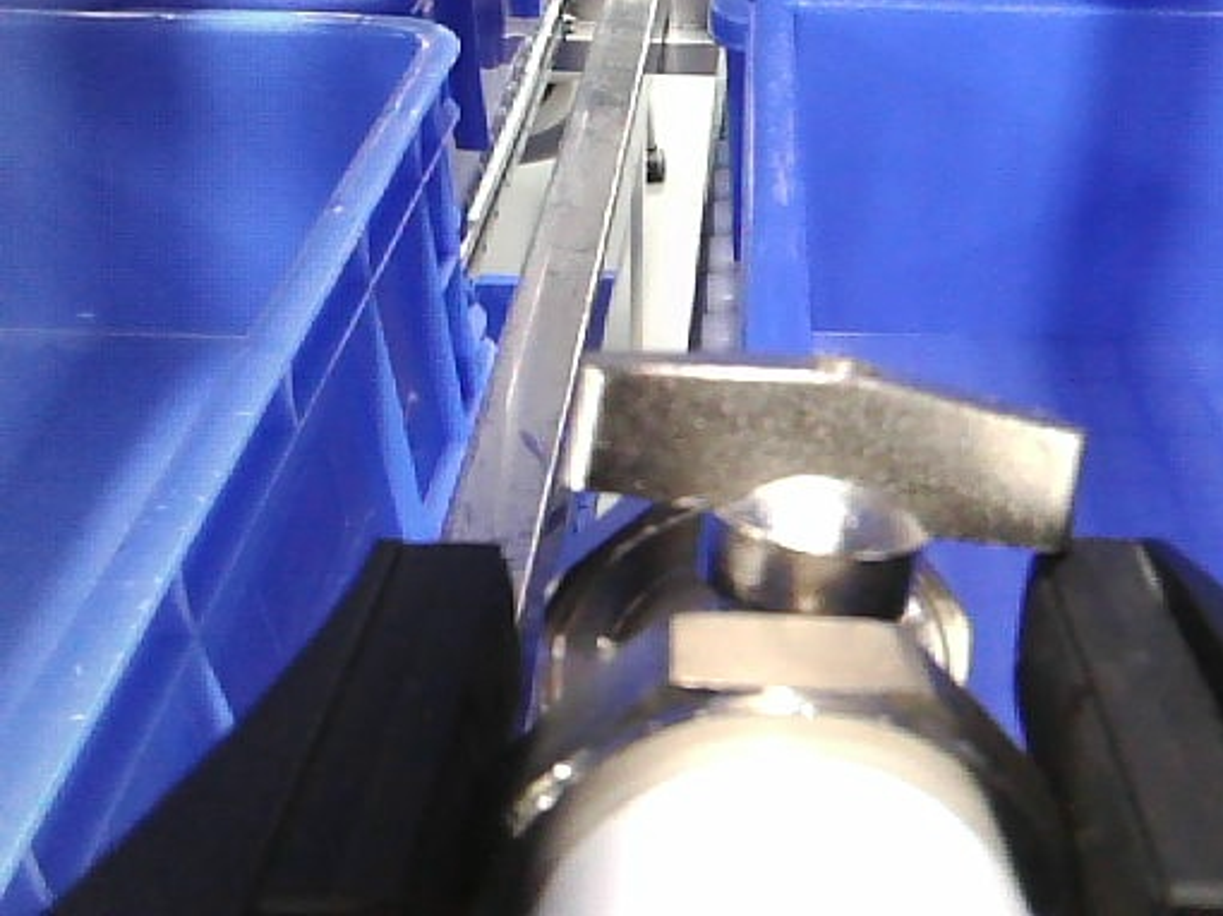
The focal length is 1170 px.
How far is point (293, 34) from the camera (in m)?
0.451
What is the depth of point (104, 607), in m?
0.227
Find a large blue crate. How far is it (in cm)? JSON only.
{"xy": [205, 437], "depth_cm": 26.8}
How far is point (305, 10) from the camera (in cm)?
45.7
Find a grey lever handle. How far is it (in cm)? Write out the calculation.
Position in the image: (684, 430)
Endpoints: (574, 409), (1078, 471)
Size in pixels = √((1078 - 574)² + (471 - 409)²) = 508 px
Real size ≈ 5.0 cm
Depth = focal length × real size / size in pixels = 1170 × 5.0 / 508 = 11.5 cm
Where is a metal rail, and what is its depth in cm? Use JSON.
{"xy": [509, 502], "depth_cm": 47.3}
